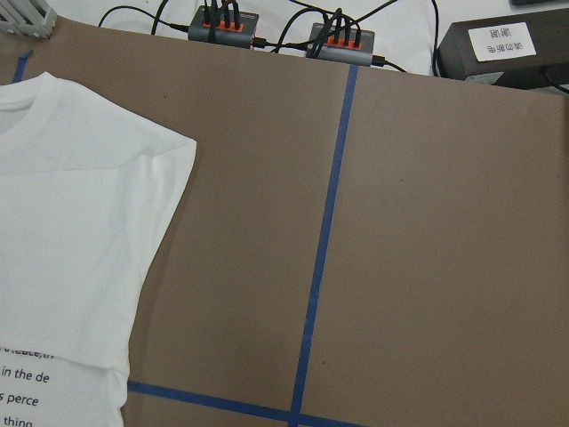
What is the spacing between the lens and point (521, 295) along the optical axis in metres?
0.44

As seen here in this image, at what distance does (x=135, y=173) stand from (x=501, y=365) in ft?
1.45

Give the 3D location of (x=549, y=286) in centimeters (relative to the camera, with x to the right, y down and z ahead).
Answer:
(28.2, 8.0, 43.7)

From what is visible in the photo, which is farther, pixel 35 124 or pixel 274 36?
pixel 274 36

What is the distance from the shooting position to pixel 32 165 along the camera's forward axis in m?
0.47

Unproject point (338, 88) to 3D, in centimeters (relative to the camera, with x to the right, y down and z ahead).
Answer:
(6.3, -14.8, 49.2)

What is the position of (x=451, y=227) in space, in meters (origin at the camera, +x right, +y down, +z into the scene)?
(0.182, 0.017, 0.453)

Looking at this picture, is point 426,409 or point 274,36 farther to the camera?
point 274,36

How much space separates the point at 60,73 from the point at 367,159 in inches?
15.21

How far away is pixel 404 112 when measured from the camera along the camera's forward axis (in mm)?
484

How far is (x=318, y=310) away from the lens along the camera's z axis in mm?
433

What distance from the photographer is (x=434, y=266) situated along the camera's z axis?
443mm

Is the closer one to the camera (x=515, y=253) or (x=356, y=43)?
(x=515, y=253)

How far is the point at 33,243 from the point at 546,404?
0.56m

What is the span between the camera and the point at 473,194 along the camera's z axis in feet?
1.51

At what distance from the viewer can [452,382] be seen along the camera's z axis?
41.6cm

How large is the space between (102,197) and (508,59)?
53.7cm

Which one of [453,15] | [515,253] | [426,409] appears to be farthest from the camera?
[453,15]

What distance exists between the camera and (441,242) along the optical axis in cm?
44.9

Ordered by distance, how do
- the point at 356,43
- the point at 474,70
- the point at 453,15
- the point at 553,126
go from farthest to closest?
the point at 453,15 > the point at 356,43 > the point at 474,70 > the point at 553,126

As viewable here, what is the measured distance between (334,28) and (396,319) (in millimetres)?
400

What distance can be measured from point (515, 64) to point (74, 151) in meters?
0.56

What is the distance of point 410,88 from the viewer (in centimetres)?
49.1
